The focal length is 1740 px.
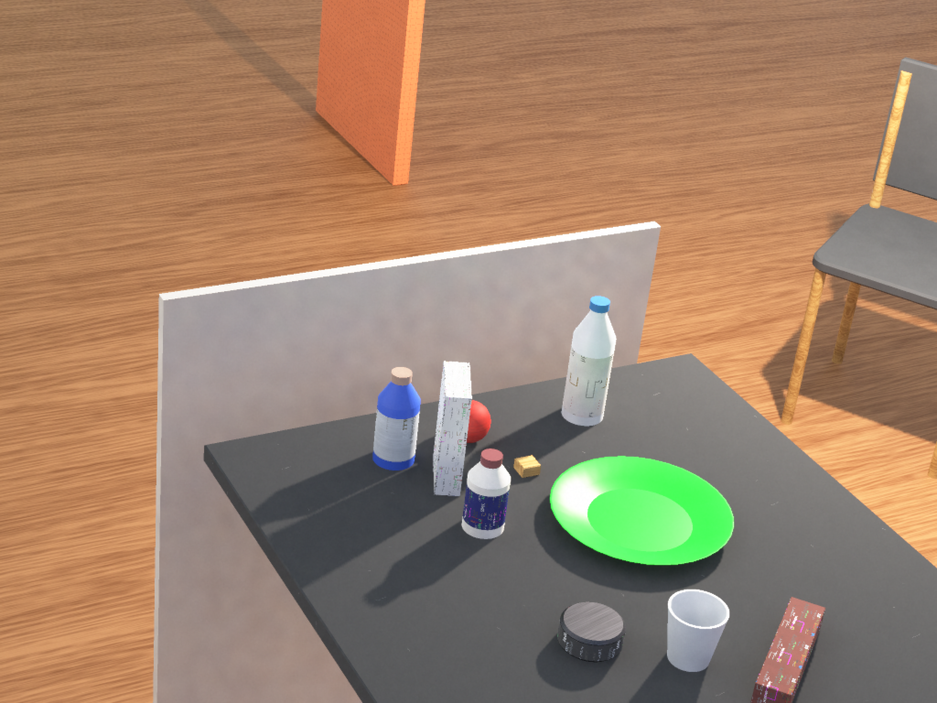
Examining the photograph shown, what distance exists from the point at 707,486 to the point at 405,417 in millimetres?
453

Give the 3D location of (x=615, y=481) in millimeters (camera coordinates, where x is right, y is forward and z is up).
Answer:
(215, 2555, -191)

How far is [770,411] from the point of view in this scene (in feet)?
14.409

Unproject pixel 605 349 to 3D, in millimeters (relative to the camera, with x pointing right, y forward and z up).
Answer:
(206, 2630, 3)

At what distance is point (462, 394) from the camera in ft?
7.943

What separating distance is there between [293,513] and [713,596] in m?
0.595

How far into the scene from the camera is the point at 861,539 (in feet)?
8.221

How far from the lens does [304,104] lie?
5799 mm

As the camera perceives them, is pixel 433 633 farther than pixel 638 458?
No

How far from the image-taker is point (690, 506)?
2.521m

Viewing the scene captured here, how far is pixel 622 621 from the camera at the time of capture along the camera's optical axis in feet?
7.318

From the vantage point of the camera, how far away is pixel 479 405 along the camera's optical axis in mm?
2601

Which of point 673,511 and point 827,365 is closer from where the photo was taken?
point 673,511

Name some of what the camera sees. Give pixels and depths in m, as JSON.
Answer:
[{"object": "box", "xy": [789, 653], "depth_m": 2.208}]

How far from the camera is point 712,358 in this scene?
4597 millimetres

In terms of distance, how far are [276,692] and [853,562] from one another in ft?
3.702

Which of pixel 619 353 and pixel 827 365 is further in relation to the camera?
pixel 827 365

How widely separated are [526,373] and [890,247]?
61.34 inches
